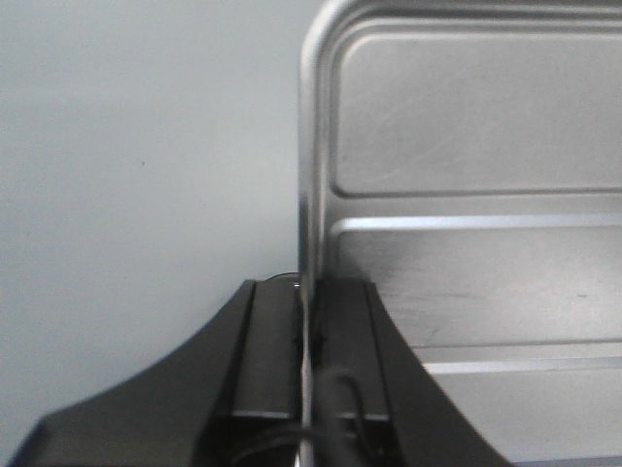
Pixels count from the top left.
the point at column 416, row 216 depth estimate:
0.120 metres
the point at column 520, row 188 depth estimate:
0.119 metres
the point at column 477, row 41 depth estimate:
0.105 metres
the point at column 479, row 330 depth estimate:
0.143 metres
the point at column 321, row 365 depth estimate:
0.092 metres
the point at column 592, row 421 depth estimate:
0.156 metres
